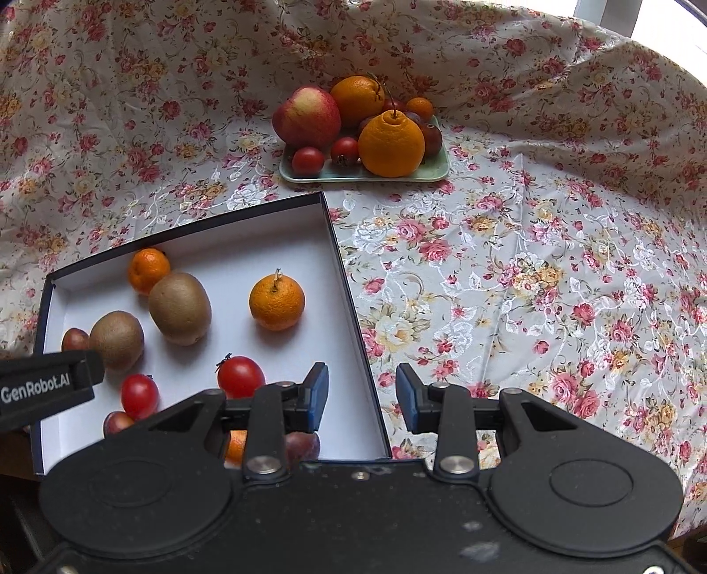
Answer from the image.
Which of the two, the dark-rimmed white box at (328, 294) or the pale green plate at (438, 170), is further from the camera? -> It would be the pale green plate.
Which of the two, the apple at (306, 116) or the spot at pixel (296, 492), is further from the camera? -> It would be the apple at (306, 116).
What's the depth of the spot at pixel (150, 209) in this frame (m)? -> About 0.328 m from the camera.
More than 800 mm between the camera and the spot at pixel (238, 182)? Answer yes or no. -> No.
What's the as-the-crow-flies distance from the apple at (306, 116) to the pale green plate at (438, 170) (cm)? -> Straight line: 15.3 cm.
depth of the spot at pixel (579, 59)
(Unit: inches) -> The spot at pixel (579, 59) sits about 10.4 in away.
